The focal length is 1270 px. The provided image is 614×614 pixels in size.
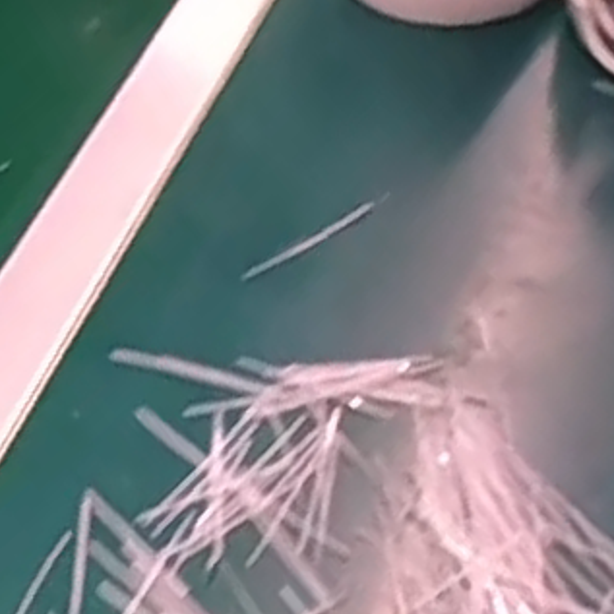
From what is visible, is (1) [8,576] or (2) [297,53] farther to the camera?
(2) [297,53]

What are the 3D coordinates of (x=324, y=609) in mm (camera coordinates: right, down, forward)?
(5, 91, 385)

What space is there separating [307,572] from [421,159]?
0.19m

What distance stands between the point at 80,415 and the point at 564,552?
0.546 feet

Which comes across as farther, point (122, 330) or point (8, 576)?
point (122, 330)

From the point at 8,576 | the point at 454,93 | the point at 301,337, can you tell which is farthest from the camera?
the point at 454,93

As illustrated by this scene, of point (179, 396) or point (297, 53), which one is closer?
point (179, 396)

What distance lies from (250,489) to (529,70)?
0.23 meters

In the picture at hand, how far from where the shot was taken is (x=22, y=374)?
0.44m

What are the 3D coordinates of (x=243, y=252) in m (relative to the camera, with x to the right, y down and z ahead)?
(-0.024, -0.021, 0.481)

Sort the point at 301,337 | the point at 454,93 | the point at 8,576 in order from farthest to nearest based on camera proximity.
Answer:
the point at 454,93, the point at 301,337, the point at 8,576

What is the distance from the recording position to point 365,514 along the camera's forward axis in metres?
0.40

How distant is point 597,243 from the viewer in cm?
48.2

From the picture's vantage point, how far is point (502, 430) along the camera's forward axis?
428mm

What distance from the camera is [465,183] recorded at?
1.643ft

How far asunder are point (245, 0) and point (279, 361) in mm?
201

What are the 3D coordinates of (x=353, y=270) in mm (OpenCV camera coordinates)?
(17, -14, 476)

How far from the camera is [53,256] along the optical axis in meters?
0.48

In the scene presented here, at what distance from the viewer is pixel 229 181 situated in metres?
0.51

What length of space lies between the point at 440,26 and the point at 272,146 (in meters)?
0.11

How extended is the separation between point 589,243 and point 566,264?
0.62 inches

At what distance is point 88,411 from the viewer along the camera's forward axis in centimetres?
43.6

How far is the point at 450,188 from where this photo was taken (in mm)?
498
